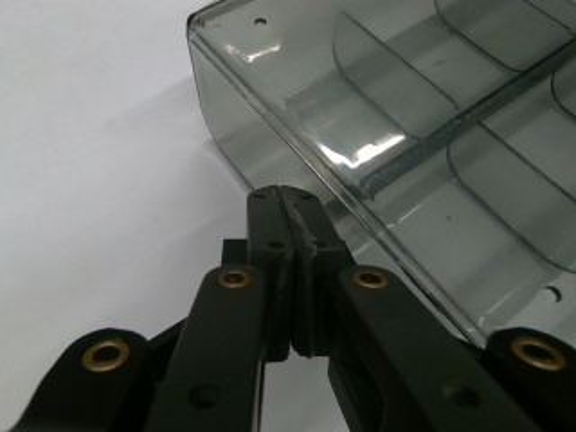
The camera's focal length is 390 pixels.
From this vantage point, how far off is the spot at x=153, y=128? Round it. About 0.15 meters.
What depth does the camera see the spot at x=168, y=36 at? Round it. About 0.17 meters.
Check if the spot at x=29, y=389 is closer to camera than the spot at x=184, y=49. Yep.
